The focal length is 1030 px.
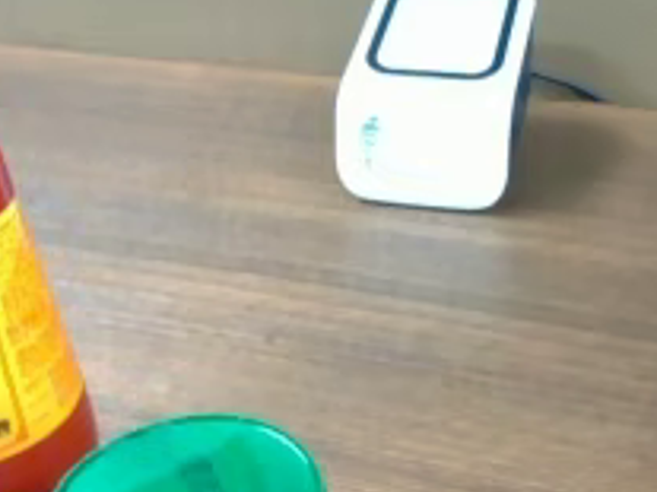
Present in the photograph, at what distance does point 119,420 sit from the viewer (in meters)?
0.411

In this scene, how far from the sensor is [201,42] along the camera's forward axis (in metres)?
0.718

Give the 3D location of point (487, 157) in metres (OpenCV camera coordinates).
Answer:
(0.079, -0.044, 0.502)

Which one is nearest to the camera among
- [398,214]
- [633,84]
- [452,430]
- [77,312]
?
[452,430]

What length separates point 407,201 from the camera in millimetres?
528

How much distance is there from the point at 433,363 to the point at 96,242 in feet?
0.628

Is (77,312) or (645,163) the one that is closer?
(77,312)

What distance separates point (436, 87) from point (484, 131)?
1.31 inches

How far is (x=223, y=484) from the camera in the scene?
254 mm

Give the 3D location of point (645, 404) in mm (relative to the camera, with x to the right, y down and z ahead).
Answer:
(121, 60, 387)

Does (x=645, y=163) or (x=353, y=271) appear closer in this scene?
(x=353, y=271)

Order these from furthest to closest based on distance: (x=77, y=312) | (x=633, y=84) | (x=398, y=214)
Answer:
(x=633, y=84) → (x=398, y=214) → (x=77, y=312)

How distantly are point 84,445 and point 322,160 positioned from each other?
0.273 m

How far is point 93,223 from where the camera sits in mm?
541

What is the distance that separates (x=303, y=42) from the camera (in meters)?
0.686

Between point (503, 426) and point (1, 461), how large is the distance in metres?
0.169

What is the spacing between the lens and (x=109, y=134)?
63.6 cm

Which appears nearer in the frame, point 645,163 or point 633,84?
point 645,163

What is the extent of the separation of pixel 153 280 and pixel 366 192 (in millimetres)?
115

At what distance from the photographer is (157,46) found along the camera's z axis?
0.734m

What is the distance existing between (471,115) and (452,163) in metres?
0.026

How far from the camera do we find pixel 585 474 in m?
0.360

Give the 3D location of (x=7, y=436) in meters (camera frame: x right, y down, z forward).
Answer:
(-0.090, 0.054, 0.322)
